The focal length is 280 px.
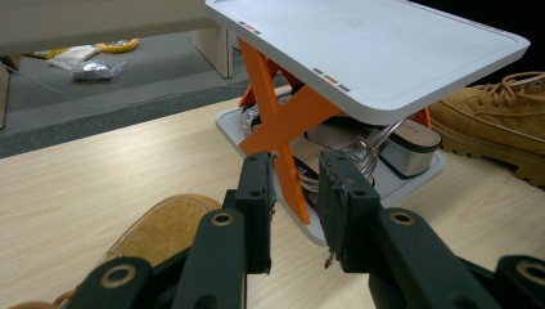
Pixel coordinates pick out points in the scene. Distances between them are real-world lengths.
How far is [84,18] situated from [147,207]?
1304 mm

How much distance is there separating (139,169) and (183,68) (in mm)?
1596

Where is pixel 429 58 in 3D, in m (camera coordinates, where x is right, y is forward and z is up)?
(0.134, 0.235, 0.082)

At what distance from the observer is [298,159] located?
302 mm

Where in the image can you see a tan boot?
[167, 225]

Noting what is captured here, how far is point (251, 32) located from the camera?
0.251 m

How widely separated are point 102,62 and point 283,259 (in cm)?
197.9

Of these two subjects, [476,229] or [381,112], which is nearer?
[381,112]

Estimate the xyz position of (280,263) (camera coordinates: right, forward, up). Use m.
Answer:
(0.008, 0.276, -0.107)

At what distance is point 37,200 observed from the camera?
30.7 cm

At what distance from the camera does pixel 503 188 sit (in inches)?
14.61

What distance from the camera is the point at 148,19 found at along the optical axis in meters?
1.335

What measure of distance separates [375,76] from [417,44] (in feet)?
0.291

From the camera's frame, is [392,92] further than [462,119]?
No

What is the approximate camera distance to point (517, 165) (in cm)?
37.5

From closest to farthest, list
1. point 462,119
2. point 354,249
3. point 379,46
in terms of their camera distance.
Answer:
point 354,249 → point 379,46 → point 462,119

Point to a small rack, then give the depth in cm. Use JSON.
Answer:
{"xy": [378, 53], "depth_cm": 23.7}

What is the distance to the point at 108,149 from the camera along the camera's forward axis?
1.215 ft

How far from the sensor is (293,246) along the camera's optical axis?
0.290 metres
